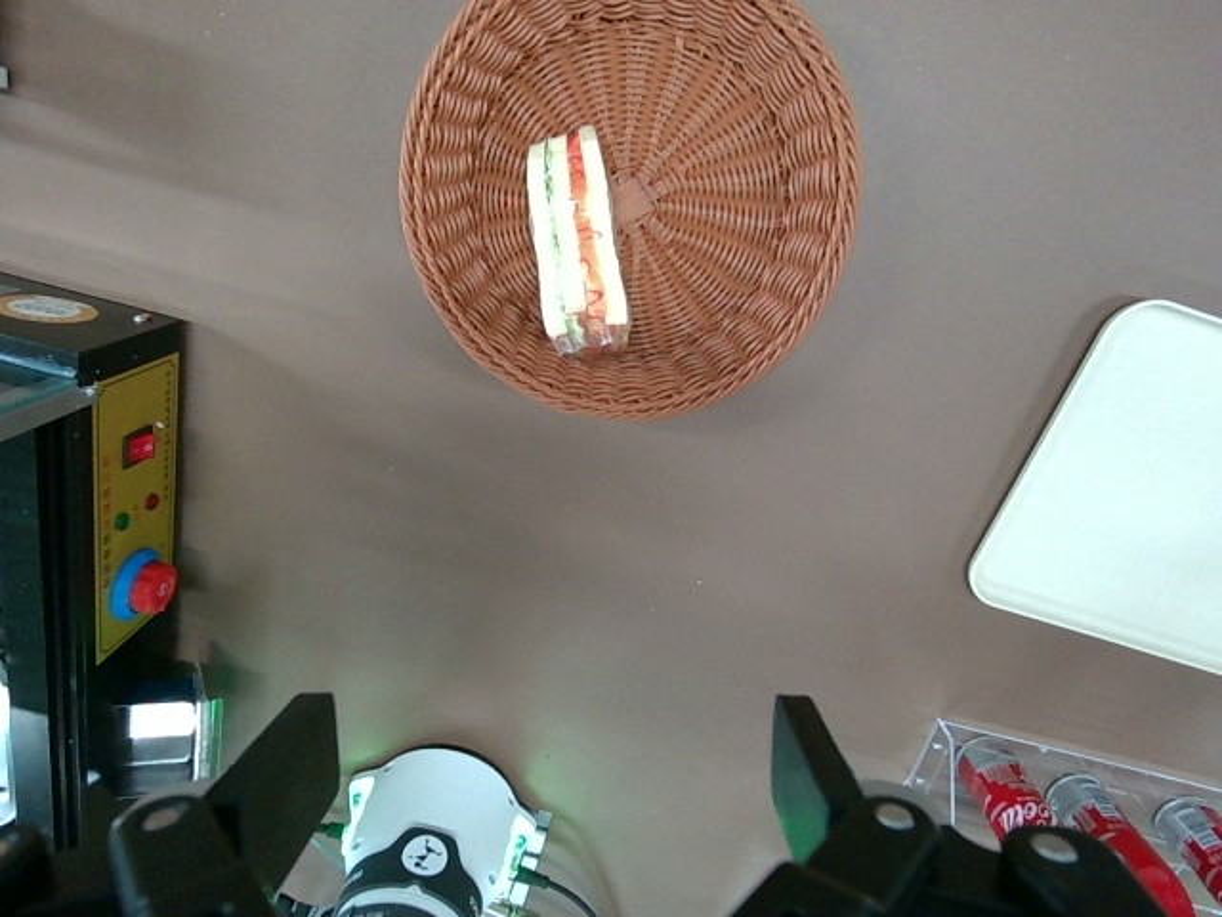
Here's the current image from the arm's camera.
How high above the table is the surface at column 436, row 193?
approx. 4.1 centimeters
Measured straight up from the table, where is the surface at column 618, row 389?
approx. 4.3 centimeters
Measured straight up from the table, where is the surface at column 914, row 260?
approx. 0.0 centimeters
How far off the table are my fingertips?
approx. 42.5 centimeters
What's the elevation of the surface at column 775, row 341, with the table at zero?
approx. 5.4 centimeters
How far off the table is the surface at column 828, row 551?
approx. 0.0 centimeters
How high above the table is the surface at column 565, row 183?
approx. 6.9 centimeters
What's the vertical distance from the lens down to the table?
approx. 55.6 centimeters
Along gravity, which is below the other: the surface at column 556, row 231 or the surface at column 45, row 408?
the surface at column 556, row 231
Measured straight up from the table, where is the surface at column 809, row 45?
approx. 5.3 centimeters
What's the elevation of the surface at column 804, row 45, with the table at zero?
approx. 5.3 centimeters
